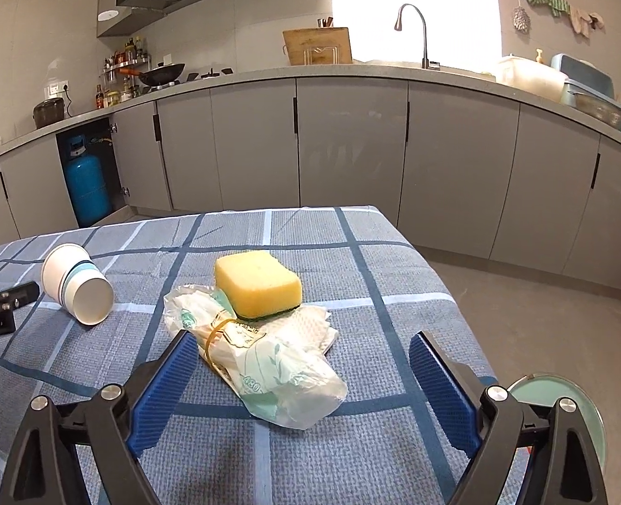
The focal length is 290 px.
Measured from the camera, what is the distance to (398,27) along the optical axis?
927mm

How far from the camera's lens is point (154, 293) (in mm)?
269

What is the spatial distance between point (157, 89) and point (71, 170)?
73.8 cm

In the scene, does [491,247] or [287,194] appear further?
[287,194]

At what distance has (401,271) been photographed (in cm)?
29.8

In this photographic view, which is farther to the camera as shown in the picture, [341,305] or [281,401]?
[341,305]

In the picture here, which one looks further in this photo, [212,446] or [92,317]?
[92,317]

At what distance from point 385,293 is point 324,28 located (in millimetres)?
1477

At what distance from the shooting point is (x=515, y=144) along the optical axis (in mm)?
792

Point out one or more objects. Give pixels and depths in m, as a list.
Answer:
- yellow sponge (257, 284): 0.205 m

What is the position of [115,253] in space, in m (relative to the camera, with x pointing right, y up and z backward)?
(-0.271, 0.000, -0.335)

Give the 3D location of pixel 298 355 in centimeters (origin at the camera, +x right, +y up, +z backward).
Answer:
(-0.6, -5.0, -13.5)

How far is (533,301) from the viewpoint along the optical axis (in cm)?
92.0

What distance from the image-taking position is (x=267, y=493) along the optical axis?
11.8cm

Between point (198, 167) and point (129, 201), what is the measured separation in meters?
0.74

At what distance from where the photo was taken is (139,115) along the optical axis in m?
1.28

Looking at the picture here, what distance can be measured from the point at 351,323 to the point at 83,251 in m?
0.30

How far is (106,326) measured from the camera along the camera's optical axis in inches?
8.88
